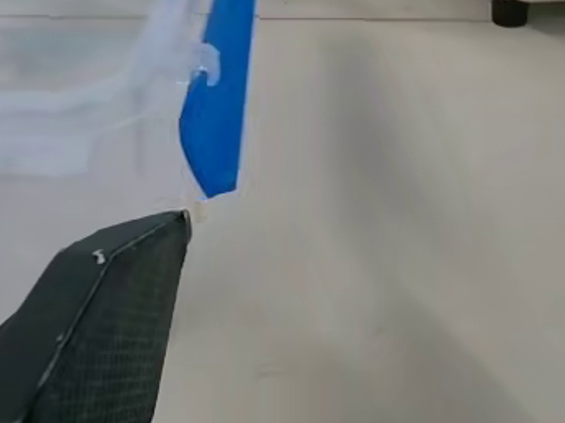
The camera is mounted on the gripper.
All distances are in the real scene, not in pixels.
The distance from pixel 368,82 to pixel 422,295 is 12.4 cm.
The camera depth at pixel 368,82 is 26.3 cm.
From the look of it, pixel 82,268 is 7.6 cm from the camera.
As the crow flies, pixel 503,307 to pixel 82,268 is 11.7 cm.
Pixel 388,295 lies at a distance from pixel 413,410 of about 3.5 cm.
Between pixel 413,410 and pixel 503,307, the more distant from the lens is pixel 503,307.
The z-distance from the camera to pixel 395,31 is 30.9 cm.
